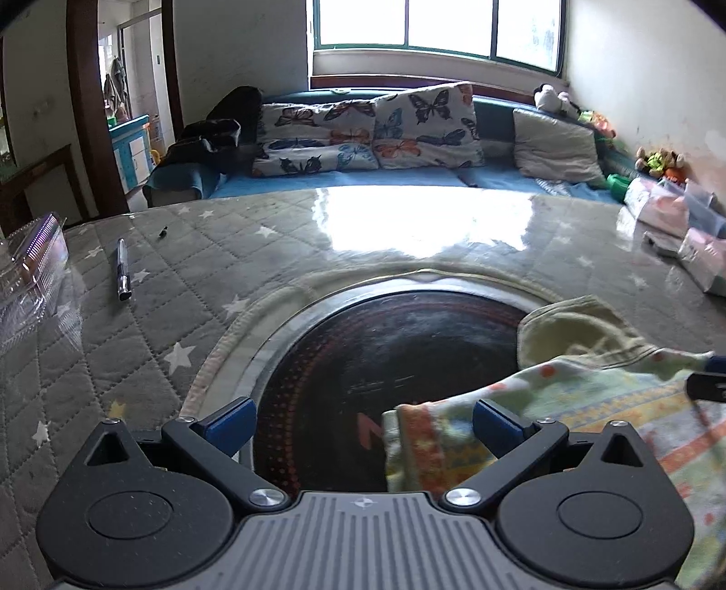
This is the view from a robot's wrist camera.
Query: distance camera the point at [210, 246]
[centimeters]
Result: The depth is 31.5 centimeters.
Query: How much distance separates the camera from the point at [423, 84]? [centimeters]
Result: 180.1 centimeters.
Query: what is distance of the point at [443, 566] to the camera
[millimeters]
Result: Somewhere near 43 millimeters.
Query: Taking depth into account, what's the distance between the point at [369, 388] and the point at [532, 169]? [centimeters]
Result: Around 185.2 centimeters, point to point.
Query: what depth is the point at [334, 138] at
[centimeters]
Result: 150.0 centimeters.
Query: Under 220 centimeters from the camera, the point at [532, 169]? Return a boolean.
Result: true
